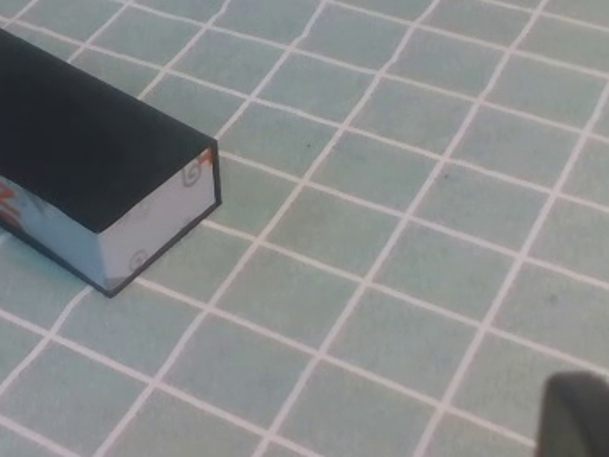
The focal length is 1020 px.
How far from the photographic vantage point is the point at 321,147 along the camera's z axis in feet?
1.600

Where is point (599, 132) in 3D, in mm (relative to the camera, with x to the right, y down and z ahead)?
(140, -45, 504)

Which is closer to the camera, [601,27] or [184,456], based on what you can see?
[184,456]

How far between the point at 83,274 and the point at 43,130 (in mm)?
63

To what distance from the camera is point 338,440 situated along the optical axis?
14.56 inches

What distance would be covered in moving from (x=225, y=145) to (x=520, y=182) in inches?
5.39

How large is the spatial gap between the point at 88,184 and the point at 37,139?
37 millimetres

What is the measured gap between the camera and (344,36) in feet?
1.822

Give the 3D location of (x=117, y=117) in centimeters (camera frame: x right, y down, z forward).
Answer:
(-7.8, -4.6, 42.2)

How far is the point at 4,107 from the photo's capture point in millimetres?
427

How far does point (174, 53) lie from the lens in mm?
535

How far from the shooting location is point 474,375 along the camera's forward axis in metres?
0.399

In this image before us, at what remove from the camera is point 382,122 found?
0.507 meters

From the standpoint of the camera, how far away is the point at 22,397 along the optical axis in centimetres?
36.7

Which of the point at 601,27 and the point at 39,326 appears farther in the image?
the point at 601,27

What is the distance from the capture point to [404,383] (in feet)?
1.294

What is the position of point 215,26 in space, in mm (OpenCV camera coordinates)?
(-48, -109, 554)

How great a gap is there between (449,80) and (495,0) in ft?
0.263

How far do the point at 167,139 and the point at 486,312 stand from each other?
14.7 cm

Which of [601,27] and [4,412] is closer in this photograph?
[4,412]

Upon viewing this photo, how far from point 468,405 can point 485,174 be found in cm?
13.4
